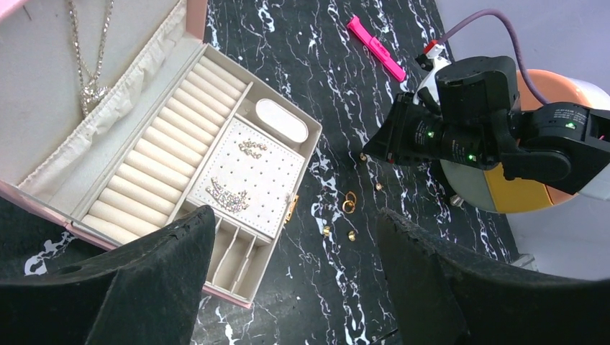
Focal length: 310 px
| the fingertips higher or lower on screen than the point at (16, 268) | Higher. |
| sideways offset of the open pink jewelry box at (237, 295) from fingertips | Left 58 millimetres. |
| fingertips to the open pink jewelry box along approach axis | 21 millimetres. |
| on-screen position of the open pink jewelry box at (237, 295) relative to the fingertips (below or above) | Below. |
